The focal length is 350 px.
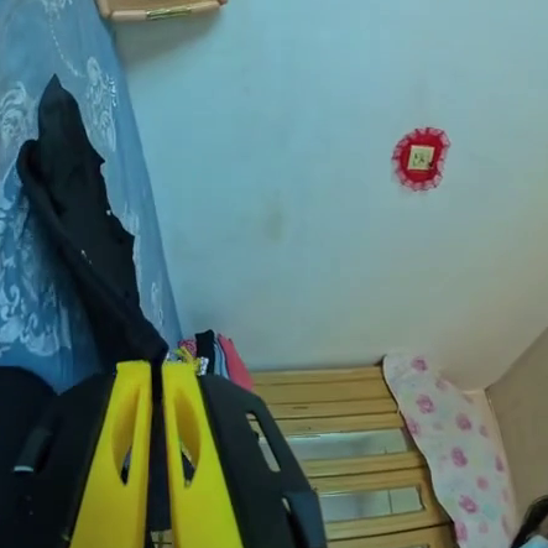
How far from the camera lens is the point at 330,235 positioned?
227.9cm

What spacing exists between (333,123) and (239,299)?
135.7cm

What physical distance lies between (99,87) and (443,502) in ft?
11.229

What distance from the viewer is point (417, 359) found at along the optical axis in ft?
11.014

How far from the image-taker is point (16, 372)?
0.448 metres

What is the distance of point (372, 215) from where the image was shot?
7.249 feet

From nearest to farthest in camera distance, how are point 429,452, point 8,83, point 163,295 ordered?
point 8,83 < point 163,295 < point 429,452

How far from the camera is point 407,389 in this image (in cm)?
312.0

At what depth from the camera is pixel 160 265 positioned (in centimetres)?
193.0

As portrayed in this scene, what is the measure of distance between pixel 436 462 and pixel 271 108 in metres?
2.874

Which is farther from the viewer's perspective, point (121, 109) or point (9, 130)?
point (121, 109)

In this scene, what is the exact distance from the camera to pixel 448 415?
2987 mm

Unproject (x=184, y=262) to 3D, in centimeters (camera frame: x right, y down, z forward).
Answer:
(-56.5, -8.2, 222.4)

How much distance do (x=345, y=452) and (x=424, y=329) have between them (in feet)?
4.228

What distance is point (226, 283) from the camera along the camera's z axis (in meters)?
2.421

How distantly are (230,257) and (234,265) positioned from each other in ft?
0.238

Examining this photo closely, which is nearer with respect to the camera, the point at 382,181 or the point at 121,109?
the point at 121,109

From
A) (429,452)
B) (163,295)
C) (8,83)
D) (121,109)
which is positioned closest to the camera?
(8,83)

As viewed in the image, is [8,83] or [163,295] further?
[163,295]

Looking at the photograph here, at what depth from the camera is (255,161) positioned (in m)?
1.854

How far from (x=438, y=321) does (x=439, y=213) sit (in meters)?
1.163

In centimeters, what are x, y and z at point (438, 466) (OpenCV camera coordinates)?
(153.0, 148.7, 260.8)

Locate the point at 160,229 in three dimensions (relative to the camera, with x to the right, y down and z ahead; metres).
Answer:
(-0.643, -0.277, 1.978)
